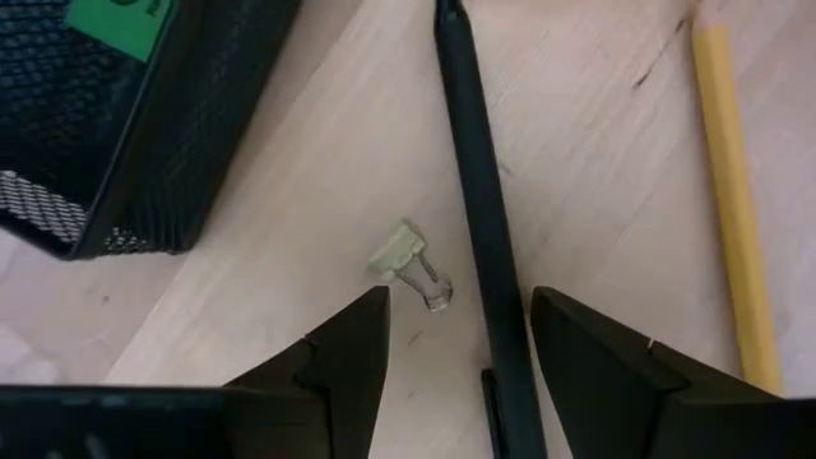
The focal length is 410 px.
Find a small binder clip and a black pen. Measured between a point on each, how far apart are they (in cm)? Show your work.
Small binder clip: pixel (398, 262), depth ≈ 11.3 cm
Black pen: pixel (517, 429), depth ≈ 10.8 cm
Gap across the image ≈ 5.4 cm
Depth gap = 11.3 - 10.8 = 0.5 cm
Straight-line distance = √(gap across the image² + depth gap²) = √(5.4² + 0.5²) = 5.4 cm
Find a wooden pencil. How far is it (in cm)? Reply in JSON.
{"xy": [709, 36], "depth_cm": 10.1}
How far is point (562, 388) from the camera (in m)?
0.082
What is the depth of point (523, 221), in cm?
11.0
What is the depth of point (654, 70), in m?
0.105
